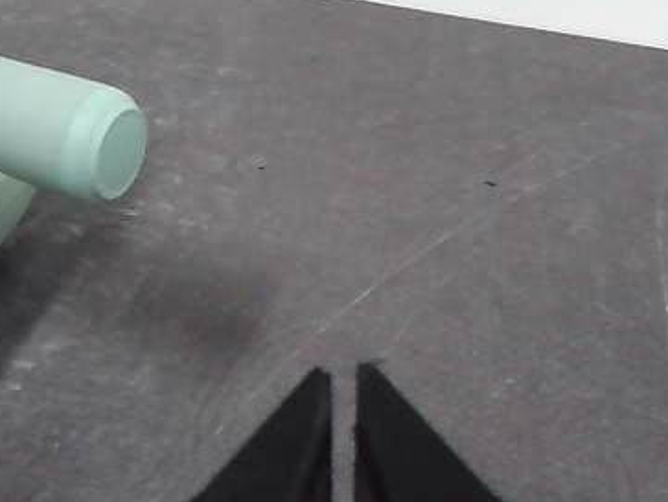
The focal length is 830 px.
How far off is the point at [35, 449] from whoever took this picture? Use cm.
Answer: 27.1
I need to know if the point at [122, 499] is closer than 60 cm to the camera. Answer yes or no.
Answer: yes
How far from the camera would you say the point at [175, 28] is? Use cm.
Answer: 58.4
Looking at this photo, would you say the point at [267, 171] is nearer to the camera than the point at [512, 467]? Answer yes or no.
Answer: no
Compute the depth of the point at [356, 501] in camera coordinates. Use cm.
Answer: 11.9
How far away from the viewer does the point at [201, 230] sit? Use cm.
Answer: 38.3
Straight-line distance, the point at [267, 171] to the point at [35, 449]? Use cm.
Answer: 20.6
